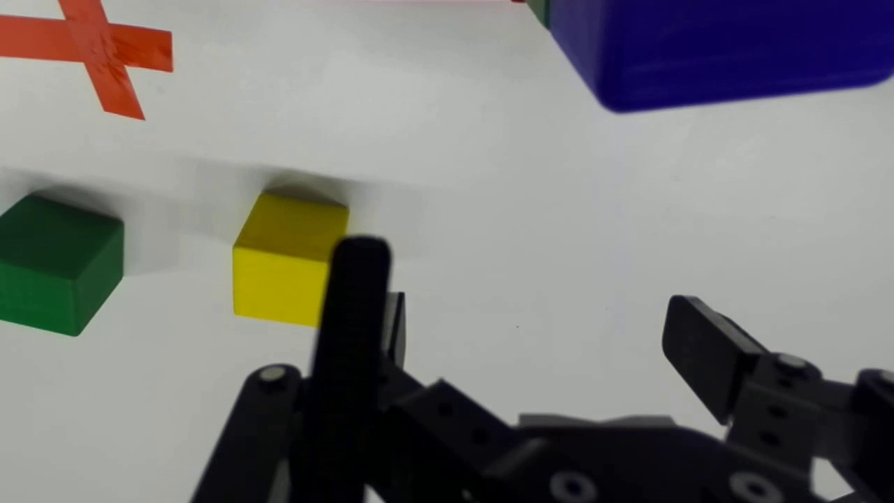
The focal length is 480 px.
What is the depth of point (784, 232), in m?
0.291
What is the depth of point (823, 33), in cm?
7.4
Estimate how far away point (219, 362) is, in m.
0.363
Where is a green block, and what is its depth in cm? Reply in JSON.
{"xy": [60, 239], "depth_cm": 25.2}
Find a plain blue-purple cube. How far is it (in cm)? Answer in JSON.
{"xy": [662, 53], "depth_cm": 7.6}
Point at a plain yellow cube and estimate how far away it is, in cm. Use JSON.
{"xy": [293, 229], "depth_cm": 24.7}
